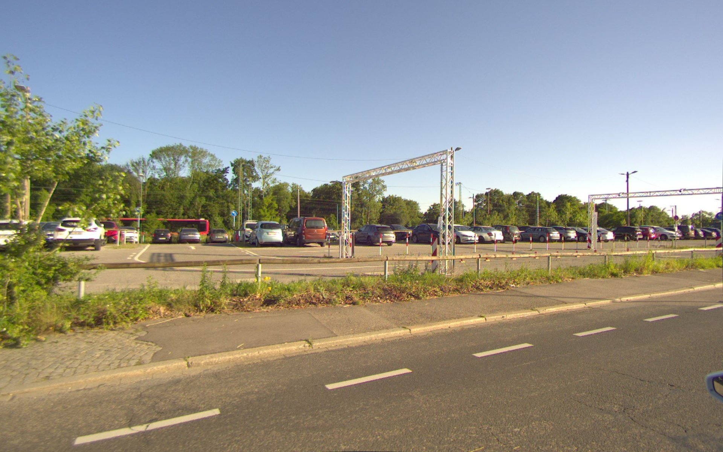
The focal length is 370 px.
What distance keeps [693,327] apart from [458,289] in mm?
4279

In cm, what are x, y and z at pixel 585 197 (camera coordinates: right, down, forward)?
(1491, -203, 2497)

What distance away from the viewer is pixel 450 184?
1067 cm

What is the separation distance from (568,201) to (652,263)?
31.4 m

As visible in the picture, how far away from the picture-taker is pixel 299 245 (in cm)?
2085

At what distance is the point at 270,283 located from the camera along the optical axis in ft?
25.5

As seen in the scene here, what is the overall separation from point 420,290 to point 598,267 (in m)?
7.29

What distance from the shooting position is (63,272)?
238 inches

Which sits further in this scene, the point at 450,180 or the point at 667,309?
the point at 450,180

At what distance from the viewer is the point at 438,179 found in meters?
10.7

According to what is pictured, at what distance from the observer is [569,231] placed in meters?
36.1

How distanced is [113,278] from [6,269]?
4.20 metres

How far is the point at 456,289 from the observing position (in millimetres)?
8918

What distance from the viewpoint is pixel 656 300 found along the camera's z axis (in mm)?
7861

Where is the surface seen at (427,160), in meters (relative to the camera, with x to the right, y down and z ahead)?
(1.93, -2.01, 11.38)

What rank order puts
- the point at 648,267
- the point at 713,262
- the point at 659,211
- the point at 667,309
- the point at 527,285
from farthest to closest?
the point at 659,211 > the point at 713,262 > the point at 648,267 > the point at 527,285 > the point at 667,309

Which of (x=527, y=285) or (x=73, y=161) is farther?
(x=527, y=285)

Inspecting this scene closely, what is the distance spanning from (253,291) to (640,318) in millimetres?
6841

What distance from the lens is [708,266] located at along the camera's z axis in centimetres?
1328

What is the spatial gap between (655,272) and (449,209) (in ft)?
23.7

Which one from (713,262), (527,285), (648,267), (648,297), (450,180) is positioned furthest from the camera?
(713,262)

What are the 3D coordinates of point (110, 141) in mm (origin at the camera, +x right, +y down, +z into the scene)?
(-4400, -1453, 6435)
